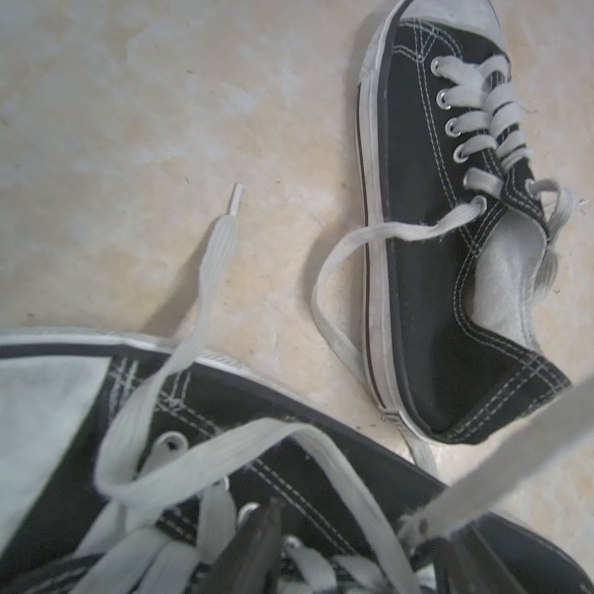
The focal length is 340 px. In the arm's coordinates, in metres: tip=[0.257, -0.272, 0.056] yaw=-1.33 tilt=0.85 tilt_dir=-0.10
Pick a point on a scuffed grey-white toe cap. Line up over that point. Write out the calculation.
Scuffed grey-white toe cap: at (469, 20)
Where the gripper would land: (323, 503)
Gap right in the image ≈ 0.070 m
Gap up in the image ≈ 0.219 m
Image right, in the arm's axes = (cos(yaw), sin(yaw)) = (cos(-1.33), sin(-1.33)) = (0.238, -0.971)
Image up, in the arm's axes = (-sin(yaw), cos(yaw)) = (0.971, 0.238)
Move = gap right * image right + gap up * image up = 0.070 * (0.238, -0.971) + 0.219 * (0.971, 0.238) = (0.229, -0.016) m
New position = tip + move = (0.257, -0.272) + (0.229, -0.016) = (0.486, -0.288) m
Distance to move = sqrt(0.229^2 + (-0.016)^2) = 0.230 m
Lined up before moving (within 0.02 m)? 0.230 >= 0.02, so no
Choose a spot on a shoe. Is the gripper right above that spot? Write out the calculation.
Shoe: at (458, 234)
Where the gripper would land: (323, 503)
Gap right in the image ≈ 0.063 m
Gap up in the image ≈ 0.105 m
Image right, in the arm's axes = (cos(yaw), sin(yaw)) = (cos(-1.33), sin(-1.33)) = (0.238, -0.971)
Image up, in the arm's axes = (-sin(yaw), cos(yaw)) = (0.971, 0.238)
Move = gap right * image right + gap up * image up = 0.063 * (0.238, -0.971) + 0.105 * (0.971, 0.238) = (0.117, -0.036) m
New position = tip + move = (0.257, -0.272) + (0.117, -0.036) = (0.374, -0.308) m
Distance to move = sqrt(0.117^2 + (-0.036)^2) = 0.122 m
Lined up (within 0.02 m)? 0.122 >= 0.02, so no
